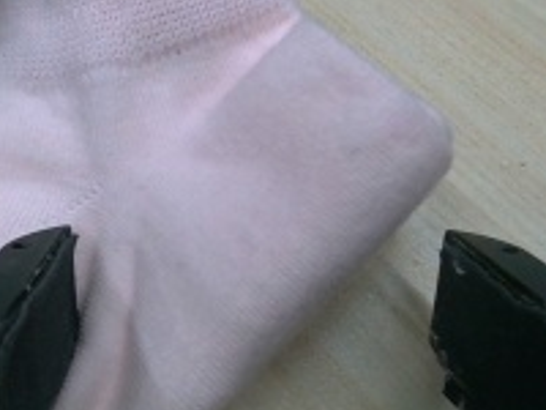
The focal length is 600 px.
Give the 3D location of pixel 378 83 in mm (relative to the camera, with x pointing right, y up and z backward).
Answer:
(15, 17, -87)

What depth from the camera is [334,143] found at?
0.282 ft

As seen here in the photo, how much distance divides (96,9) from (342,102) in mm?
42

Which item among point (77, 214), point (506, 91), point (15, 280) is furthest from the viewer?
point (506, 91)

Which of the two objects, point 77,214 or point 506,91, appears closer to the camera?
point 77,214

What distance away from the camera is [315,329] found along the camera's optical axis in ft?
0.359

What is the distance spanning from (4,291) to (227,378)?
3.2cm

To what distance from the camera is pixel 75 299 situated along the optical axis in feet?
0.281

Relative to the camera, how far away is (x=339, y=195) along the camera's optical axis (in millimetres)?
84

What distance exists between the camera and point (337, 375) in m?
0.106

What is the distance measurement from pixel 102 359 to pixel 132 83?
43 millimetres

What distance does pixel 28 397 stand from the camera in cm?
6.6

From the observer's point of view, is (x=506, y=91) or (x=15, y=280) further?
(x=506, y=91)

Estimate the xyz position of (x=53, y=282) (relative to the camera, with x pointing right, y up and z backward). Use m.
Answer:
(-0.029, -0.010, -0.075)

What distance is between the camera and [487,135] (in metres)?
0.128

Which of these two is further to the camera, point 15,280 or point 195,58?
point 195,58

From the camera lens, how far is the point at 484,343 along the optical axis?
78 mm

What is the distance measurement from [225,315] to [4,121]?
4.7 cm

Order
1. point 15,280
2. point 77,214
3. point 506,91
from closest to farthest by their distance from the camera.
1. point 15,280
2. point 77,214
3. point 506,91

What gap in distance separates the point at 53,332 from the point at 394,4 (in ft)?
0.352

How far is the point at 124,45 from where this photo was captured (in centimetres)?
9.3

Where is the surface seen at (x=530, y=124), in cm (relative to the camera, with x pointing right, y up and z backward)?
(5.2, 1.6, -13.0)

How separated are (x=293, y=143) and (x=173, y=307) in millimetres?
29
